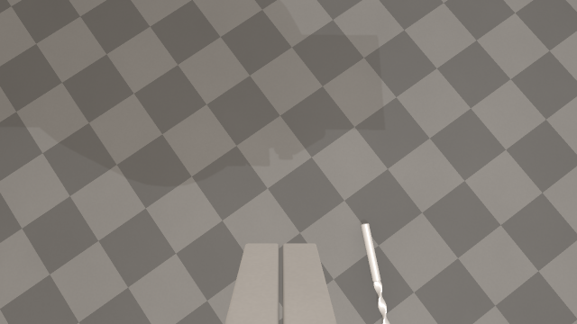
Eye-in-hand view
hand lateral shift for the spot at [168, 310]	44mm to the left
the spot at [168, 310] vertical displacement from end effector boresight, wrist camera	51mm down
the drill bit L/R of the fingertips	right
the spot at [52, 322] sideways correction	89mm to the left
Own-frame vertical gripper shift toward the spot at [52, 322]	down
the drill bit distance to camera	202mm
